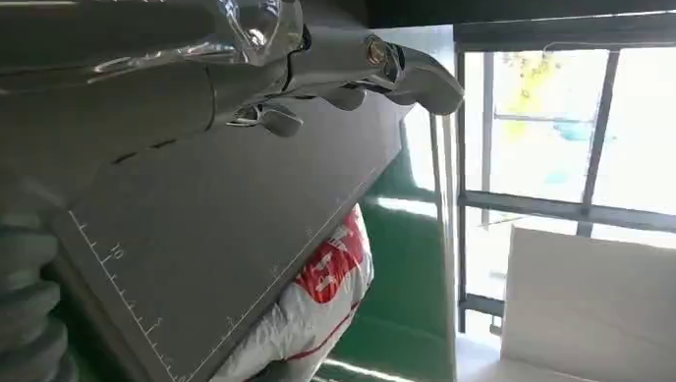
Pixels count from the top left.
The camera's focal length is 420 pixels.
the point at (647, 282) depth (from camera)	191.6cm
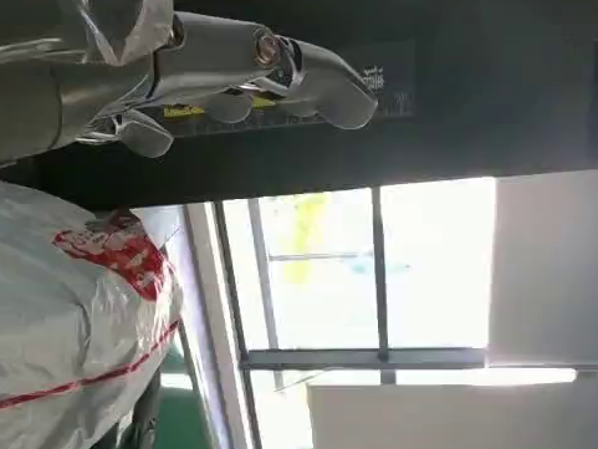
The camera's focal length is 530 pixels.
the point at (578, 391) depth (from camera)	213.0cm
